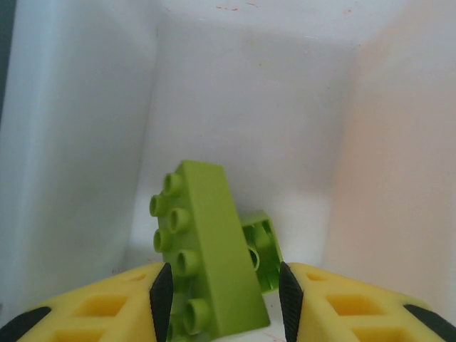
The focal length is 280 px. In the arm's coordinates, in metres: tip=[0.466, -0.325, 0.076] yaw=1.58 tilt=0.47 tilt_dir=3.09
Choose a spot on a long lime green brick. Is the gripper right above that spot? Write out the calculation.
Long lime green brick: pixel (206, 249)
Going straight down, the gripper lands at: (226, 277)
Offset right in the image ≈ -0.007 m
Offset up in the image ≈ 0.010 m
Image right, in the arm's axes = (cos(yaw), sin(yaw)) = (cos(1.58), sin(1.58)) = (-0.009, 1.000)
Image up, in the arm's axes = (-sin(yaw), cos(yaw)) = (-1.000, -0.009)
Move = offset right × image right + offset up × image up = -0.007 × (-0.009, 1.000) + 0.010 × (-1.000, -0.009) = (-0.010, -0.007) m
New position = tip + move = (0.466, -0.325) + (-0.010, -0.007) = (0.456, -0.332) m
Length of the move = √((-0.010)² + (-0.007)²) = 0.012 m
Lined up (within 0.02 m)? 0.012 < 0.02, so yes
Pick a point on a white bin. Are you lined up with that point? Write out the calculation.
White bin: pixel (249, 107)
Going straight down, the gripper lands at: (226, 277)
Offset right in the image ≈ 0.014 m
Offset up in the image ≈ 0.068 m
Image right, in the arm's axes = (cos(yaw), sin(yaw)) = (cos(1.58), sin(1.58)) = (-0.009, 1.000)
Image up, in the arm's axes = (-sin(yaw), cos(yaw)) = (-1.000, -0.009)
Move = offset right × image right + offset up × image up = 0.014 × (-0.009, 1.000) + 0.068 × (-1.000, -0.009) = (-0.068, 0.013) m
New position = tip + move = (0.466, -0.325) + (-0.068, 0.013) = (0.398, -0.312) m
Length of the move = √((-0.068)² + 0.013²) = 0.069 m
Lined up (within 0.02 m)? 0.069 ≥ 0.02, so no
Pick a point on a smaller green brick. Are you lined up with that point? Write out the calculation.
Smaller green brick: pixel (263, 249)
Going straight down, the gripper lands at: (226, 277)
Offset right in the image ≈ 0.016 m
Offset up in the image ≈ 0.004 m
Image right, in the arm's axes = (cos(yaw), sin(yaw)) = (cos(1.58), sin(1.58)) = (-0.009, 1.000)
Image up, in the arm's axes = (-sin(yaw), cos(yaw)) = (-1.000, -0.009)
Move = offset right × image right + offset up × image up = 0.016 × (-0.009, 1.000) + 0.004 × (-1.000, -0.009) = (-0.004, 0.016) m
New position = tip + move = (0.466, -0.325) + (-0.004, 0.016) = (0.462, -0.309) m
Length of the move = √((-0.004)² + 0.016²) = 0.016 m
Lined up (within 0.02 m)? 0.016 < 0.02, so yes
